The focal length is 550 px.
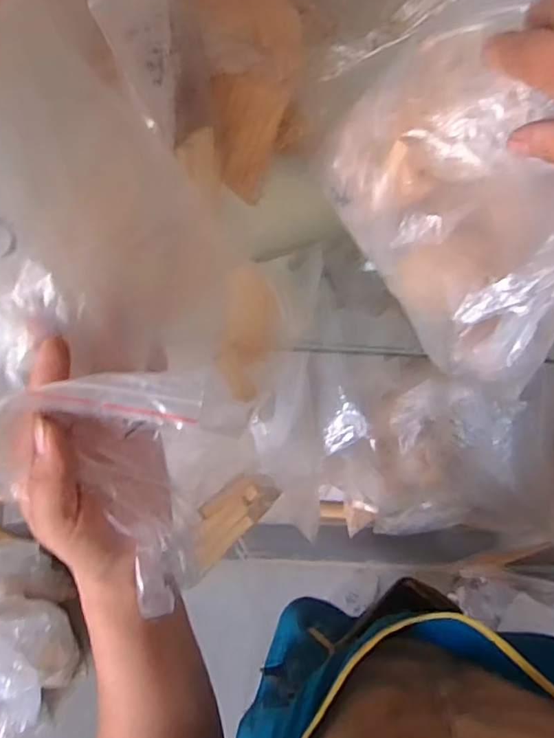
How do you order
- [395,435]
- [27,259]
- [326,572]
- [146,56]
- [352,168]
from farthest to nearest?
[326,572] > [395,435] > [352,168] > [146,56] > [27,259]

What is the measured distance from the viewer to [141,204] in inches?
13.25

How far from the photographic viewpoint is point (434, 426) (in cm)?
72.2

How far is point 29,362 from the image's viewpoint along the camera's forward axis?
0.294 meters

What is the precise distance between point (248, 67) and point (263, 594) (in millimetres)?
1302

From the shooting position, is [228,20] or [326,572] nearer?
[228,20]

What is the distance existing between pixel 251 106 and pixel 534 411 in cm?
44.6

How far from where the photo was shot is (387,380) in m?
0.722

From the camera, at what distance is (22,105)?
0.280 metres

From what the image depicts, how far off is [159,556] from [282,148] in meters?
0.339

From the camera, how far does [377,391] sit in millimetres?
735

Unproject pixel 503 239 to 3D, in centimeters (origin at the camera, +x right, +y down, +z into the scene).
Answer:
(13.5, -7.7, 33.1)

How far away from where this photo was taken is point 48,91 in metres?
0.291

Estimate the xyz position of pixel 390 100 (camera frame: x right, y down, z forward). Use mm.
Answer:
(73, -172, 360)

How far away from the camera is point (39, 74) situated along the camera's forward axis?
286 mm

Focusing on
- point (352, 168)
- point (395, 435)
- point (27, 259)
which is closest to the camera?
point (27, 259)

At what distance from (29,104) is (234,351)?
0.601 ft

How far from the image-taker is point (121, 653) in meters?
0.343

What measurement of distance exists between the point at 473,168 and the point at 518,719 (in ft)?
1.014

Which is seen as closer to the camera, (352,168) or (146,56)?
(146,56)

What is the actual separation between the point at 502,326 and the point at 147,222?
22.5cm

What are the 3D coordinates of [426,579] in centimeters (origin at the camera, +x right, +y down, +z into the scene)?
(41.6, 58.7, 152.0)
